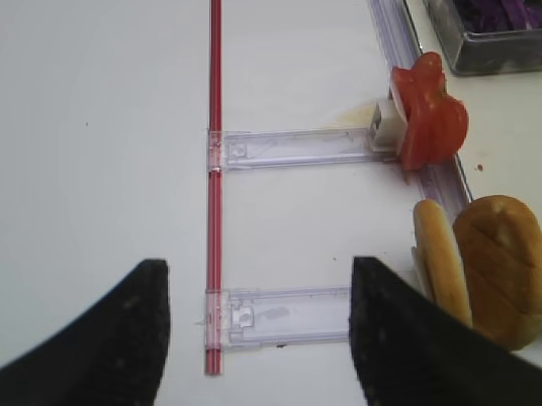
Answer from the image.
nearer the camera? the bun halves located at <484, 268> or point <90, 102> Answer: the bun halves located at <484, 268>
With point <212, 318> as zero, what's the depth of point <227, 112>? No need to be exact. Answer: 4 in
What's the range from the camera to point <4, 272>? No need to be exact. Answer: 14 in
What's the depth to point <277, 209>? No need to be exact. Answer: 15 in
What depth does the camera see point <199, 286> at? No need to be exact. Answer: 14 in
From the camera, how far is point <303, 305>? No need to be exact. Answer: 13 in
What's the spatial distance between point <227, 112> and the bun halves located at <484, 268>? No need to be exact. Answer: 10 in
